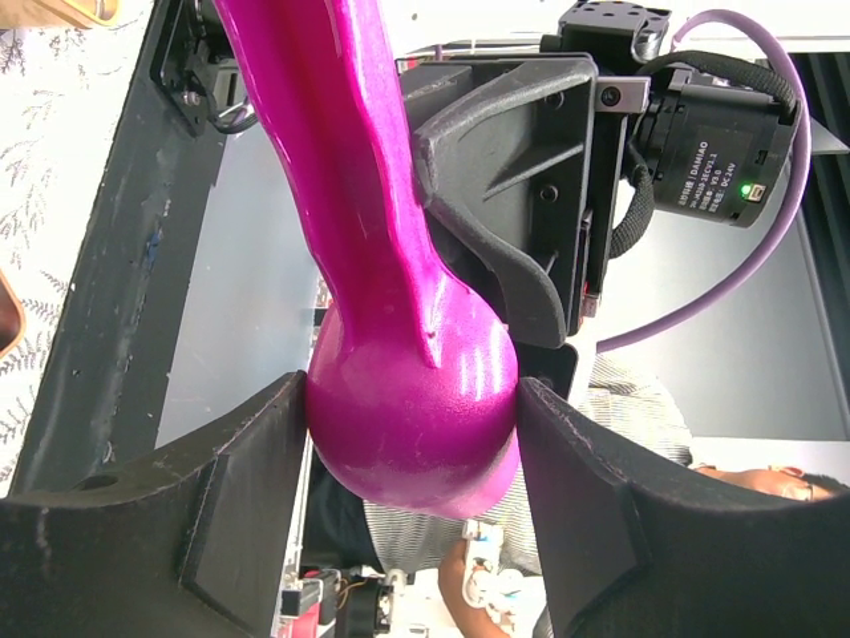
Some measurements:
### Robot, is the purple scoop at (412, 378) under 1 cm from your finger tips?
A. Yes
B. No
B

